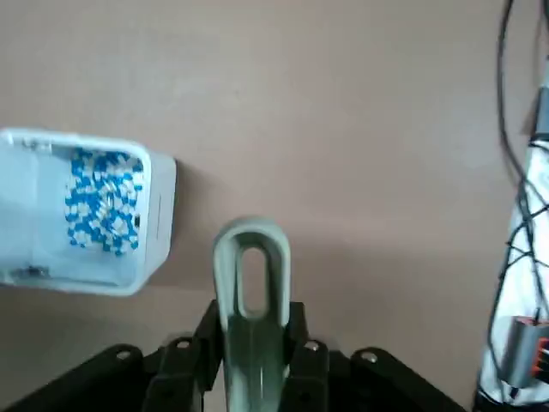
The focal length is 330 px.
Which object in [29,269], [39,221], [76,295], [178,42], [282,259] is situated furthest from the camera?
[76,295]

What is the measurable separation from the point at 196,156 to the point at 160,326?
237 mm

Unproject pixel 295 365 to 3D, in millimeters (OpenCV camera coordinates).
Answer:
(6, 45, 97)

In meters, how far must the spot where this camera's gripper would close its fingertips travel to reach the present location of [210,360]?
0.04

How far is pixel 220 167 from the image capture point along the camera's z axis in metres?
0.43

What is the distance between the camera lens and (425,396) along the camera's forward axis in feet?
0.27

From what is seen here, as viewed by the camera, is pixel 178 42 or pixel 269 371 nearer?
pixel 269 371

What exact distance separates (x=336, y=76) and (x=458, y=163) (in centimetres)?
20.0

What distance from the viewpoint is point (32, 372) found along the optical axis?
454 millimetres

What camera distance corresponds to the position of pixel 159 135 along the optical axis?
0.42m

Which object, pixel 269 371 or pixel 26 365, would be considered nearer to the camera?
pixel 269 371

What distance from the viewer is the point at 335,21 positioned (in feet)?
1.37

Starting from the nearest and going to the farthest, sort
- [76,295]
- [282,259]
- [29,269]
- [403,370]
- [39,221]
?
1. [403,370]
2. [282,259]
3. [29,269]
4. [39,221]
5. [76,295]

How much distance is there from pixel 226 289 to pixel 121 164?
1.152 feet

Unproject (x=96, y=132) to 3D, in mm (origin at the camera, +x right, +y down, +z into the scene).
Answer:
(-228, -99, 420)

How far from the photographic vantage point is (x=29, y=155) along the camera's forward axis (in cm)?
32.9

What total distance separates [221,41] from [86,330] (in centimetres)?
42.2

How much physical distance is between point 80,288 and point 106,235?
0.393 feet

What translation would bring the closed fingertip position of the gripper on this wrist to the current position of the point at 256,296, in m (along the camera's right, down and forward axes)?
(-0.018, 0.065, 0.294)

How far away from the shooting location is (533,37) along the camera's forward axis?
0.43 meters

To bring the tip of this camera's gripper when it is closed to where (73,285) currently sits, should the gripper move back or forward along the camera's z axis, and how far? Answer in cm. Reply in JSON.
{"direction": "forward", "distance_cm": 16.5}

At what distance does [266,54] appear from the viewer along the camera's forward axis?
1.372 feet

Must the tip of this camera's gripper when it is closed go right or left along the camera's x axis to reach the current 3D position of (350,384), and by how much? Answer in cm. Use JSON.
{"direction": "right", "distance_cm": 3.0}

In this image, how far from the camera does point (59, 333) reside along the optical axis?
1.476ft

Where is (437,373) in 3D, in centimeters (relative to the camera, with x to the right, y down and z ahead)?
(23.5, 23.7, 48.0)

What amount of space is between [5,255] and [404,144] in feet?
1.51

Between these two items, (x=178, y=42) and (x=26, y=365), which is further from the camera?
(x=26, y=365)
